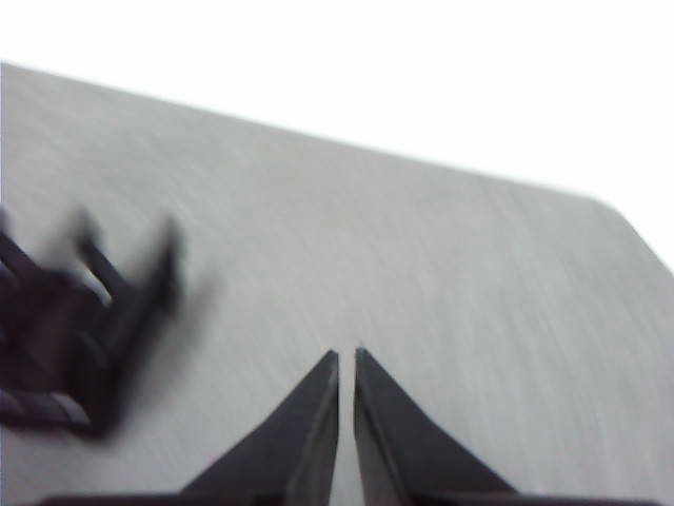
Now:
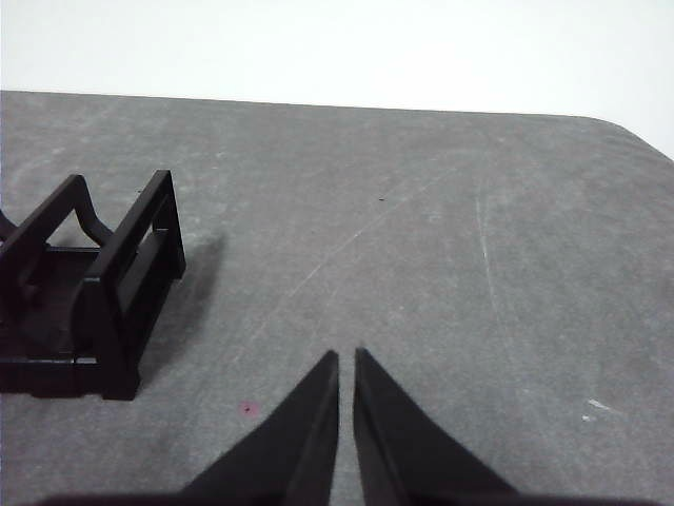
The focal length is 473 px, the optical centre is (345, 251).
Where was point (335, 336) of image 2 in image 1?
hidden
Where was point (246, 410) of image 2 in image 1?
hidden
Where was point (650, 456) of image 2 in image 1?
out of view
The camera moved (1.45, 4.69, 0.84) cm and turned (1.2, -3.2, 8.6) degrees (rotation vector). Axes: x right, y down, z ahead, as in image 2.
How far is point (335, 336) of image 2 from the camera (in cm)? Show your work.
Match in image 1: hidden, so can't triangulate
Depth ≈ 29.9 cm
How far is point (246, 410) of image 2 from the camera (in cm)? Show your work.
Match in image 1: hidden, so can't triangulate
Depth ≈ 24.9 cm
